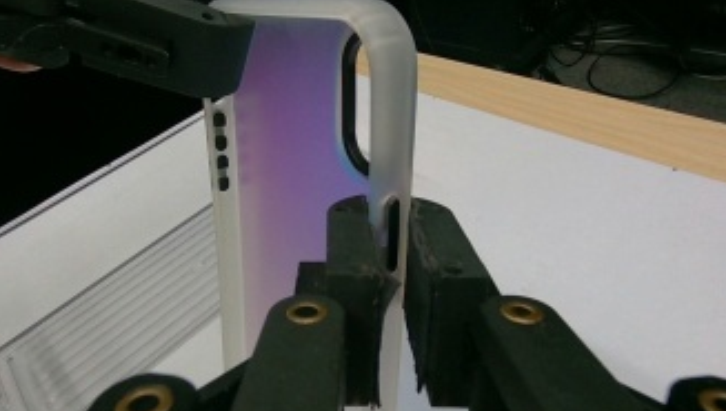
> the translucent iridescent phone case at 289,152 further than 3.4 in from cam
yes
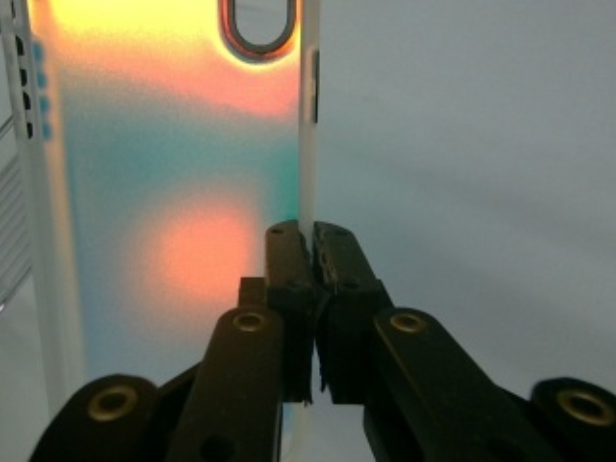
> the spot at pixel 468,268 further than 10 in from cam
no
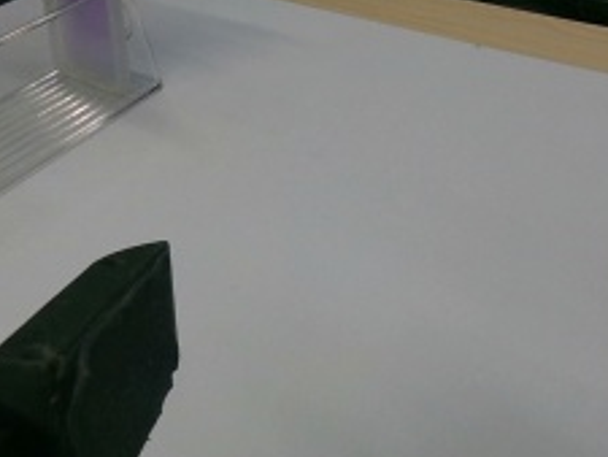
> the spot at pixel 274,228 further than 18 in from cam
no
